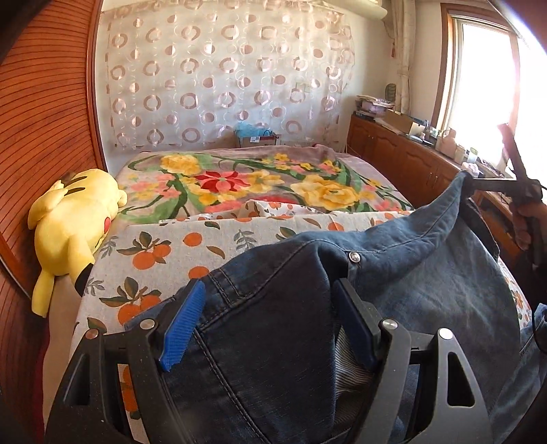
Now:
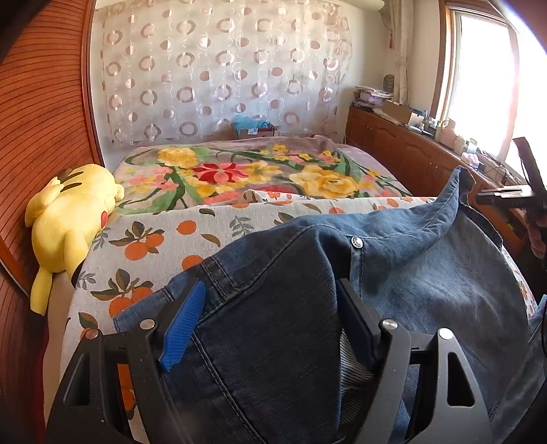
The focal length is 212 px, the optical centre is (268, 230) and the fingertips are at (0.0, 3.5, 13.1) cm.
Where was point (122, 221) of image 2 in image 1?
[129, 231]
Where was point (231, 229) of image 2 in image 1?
[235, 242]
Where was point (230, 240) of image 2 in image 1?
[234, 253]
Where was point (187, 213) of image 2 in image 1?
[193, 225]
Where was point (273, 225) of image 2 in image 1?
[275, 239]
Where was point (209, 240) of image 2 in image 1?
[214, 252]
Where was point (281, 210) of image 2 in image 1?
[282, 224]
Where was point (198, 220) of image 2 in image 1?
[203, 232]
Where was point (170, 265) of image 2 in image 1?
[177, 275]
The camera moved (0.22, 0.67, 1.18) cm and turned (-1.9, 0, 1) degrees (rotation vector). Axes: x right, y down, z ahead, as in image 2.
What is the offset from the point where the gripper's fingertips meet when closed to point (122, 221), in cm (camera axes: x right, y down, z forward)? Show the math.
Match in image 1: (129, 231)
Lens distortion: too large to triangulate
Depth ≈ 19.8 cm
Right of the camera ≈ -16.6 cm
Down from the camera ≈ -1.0 cm
From the fingertips = (right, down, depth) - fingertips = (-16.6, -1.0, 19.8) - (0.0, 3.5, 13.1) = (-16.6, -4.5, 6.7) cm
Would the fingertips close on that exact spot? no
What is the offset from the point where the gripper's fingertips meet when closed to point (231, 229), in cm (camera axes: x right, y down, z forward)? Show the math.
Match in image 1: (235, 242)
Lens distortion: small
Without the rotation = (235, 242) rotated by (1.9, 0, -1) degrees = (235, 236)
Parallax in y = 236 - 229 = 7 px, too small to triangulate
Depth ≈ 20.5 cm
Right of the camera = (x - centre x) · depth / focal length = (231 - 268) · 20.5 / 212 = -3.6 cm
Down from the camera = (y - centre y) · depth / focal length = (229 - 230) · 20.5 / 212 = -0.1 cm
From the fingertips = (right, down, depth) - fingertips = (-3.6, -0.1, 20.5) - (0.0, 3.5, 13.1) = (-3.6, -3.6, 7.4) cm
Would the fingertips close on that exact spot? no
